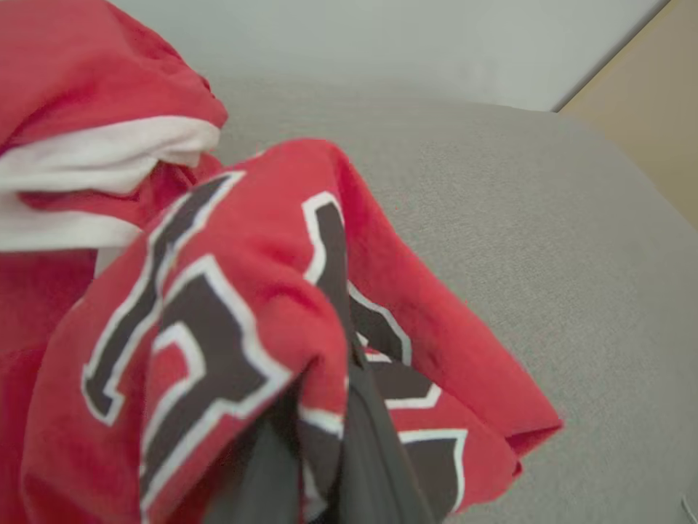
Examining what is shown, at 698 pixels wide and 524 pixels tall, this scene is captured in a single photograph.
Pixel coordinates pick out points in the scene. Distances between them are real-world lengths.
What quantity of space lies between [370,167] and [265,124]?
0.079 m

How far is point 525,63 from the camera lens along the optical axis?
0.748 metres

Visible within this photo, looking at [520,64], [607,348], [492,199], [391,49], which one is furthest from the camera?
[520,64]

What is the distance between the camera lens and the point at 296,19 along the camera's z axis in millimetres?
510

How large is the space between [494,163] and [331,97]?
0.157 meters

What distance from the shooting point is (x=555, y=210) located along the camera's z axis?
329mm

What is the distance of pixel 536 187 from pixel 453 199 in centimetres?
11.3

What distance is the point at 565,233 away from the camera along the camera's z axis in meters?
0.313

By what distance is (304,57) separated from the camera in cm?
56.0

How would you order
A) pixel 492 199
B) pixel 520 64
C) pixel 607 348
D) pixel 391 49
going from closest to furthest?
pixel 607 348 → pixel 492 199 → pixel 391 49 → pixel 520 64

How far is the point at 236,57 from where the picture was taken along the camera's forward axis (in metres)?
0.515

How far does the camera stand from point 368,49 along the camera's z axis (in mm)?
594

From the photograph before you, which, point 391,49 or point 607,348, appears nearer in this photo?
point 607,348

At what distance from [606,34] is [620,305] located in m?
0.753

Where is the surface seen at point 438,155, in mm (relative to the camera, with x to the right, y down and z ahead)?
(74, -89, 310)

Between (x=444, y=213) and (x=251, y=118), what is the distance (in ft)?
0.495

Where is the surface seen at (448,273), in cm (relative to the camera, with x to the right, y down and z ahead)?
(6.4, 0.7, 23.3)

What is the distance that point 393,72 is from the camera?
649 millimetres

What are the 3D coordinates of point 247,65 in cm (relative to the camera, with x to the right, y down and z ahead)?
(-15.0, -28.9, 53.2)

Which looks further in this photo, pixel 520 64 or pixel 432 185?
pixel 520 64

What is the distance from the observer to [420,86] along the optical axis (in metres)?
0.692

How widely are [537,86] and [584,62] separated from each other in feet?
0.364

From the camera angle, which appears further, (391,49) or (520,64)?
(520,64)
